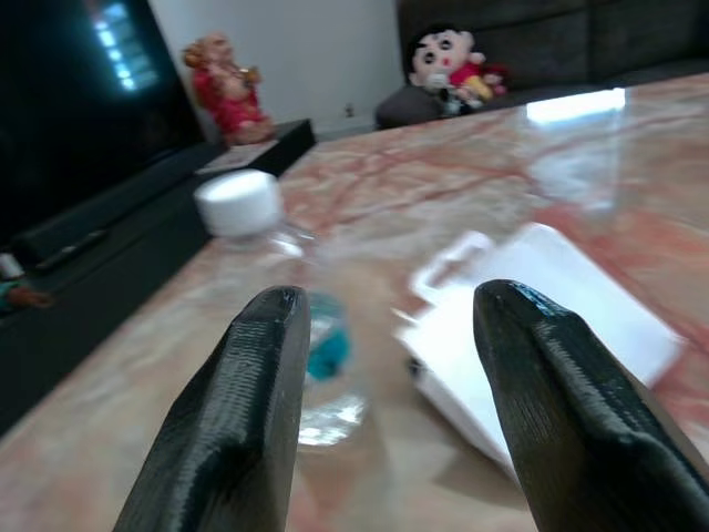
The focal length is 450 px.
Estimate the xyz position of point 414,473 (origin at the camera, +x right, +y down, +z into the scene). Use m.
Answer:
(0.027, 0.095, 0.203)

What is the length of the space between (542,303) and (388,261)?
29.8 cm

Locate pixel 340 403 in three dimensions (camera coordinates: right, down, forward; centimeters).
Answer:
(-0.7, 6.9, 22.5)

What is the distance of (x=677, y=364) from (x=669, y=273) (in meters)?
0.084

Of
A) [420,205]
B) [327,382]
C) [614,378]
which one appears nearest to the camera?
[614,378]

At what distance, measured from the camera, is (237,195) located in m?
0.174

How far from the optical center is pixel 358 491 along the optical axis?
20.2cm

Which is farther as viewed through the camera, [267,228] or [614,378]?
[267,228]

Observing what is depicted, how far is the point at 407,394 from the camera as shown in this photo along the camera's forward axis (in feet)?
0.801

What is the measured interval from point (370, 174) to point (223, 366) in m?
0.551

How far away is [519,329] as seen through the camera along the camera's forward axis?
77 mm

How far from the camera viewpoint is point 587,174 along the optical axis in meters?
0.429

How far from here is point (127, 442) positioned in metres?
0.270

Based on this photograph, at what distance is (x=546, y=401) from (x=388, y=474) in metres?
0.159

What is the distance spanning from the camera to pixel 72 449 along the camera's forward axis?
0.277 meters

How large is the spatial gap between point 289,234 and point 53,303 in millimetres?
946

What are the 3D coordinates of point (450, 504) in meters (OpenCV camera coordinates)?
(0.040, 0.100, 0.186)

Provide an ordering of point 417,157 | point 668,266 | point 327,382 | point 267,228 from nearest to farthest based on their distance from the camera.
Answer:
1. point 267,228
2. point 327,382
3. point 668,266
4. point 417,157

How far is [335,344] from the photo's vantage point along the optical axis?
20.9 centimetres

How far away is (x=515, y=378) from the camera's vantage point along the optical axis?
0.259 ft

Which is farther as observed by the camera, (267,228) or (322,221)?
(322,221)

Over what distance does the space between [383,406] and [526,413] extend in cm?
17.4

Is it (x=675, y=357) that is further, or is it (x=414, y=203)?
(x=414, y=203)
